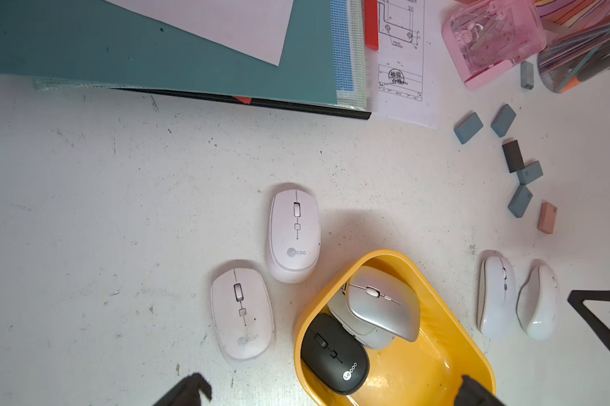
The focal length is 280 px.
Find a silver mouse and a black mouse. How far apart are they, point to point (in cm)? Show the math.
Silver mouse: at (384, 303), depth ~ 30.1 cm
Black mouse: at (334, 354), depth ~ 30.8 cm
Gap in the image plane ~ 7.6 cm
Depth gap = 30.8 - 30.1 = 0.7 cm
Total distance = sqrt(gap in the image plane**2 + depth gap**2) = sqrt(7.6**2 + 0.7**2) = 7.6 cm
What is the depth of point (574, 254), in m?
0.491
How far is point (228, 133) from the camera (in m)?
0.310
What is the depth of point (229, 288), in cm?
28.5
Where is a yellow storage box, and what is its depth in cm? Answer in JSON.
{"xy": [413, 405], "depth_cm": 36.5}
